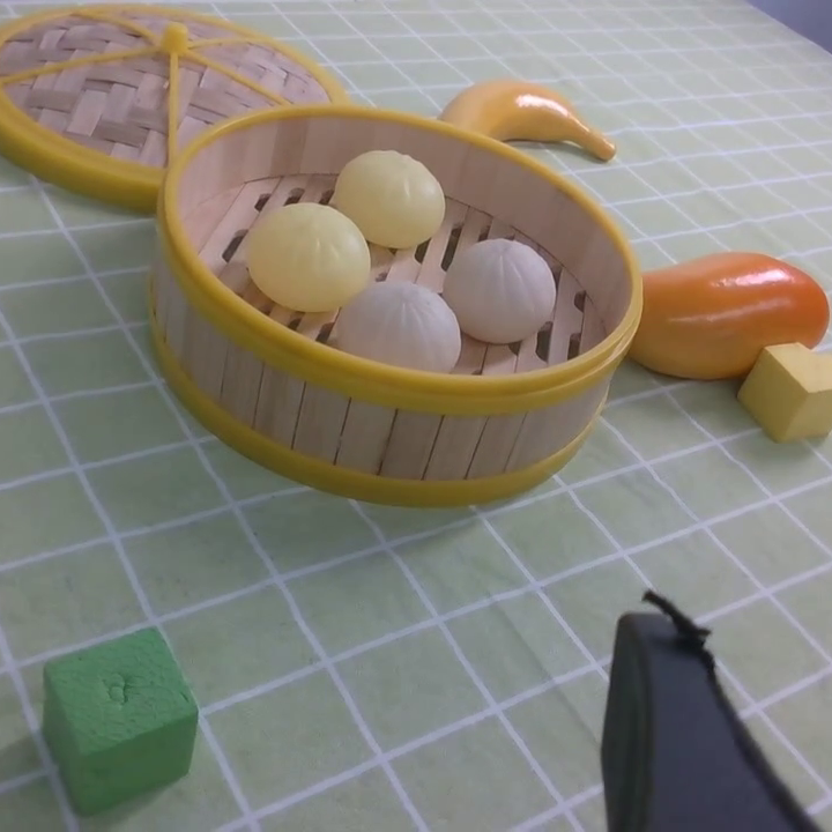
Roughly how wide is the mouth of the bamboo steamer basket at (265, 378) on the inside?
~8.4in
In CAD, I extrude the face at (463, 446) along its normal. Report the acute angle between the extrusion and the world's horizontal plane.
~2 degrees
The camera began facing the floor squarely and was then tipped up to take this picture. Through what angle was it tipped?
~51 degrees
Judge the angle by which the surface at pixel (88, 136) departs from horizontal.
~10 degrees
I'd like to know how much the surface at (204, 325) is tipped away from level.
~86 degrees
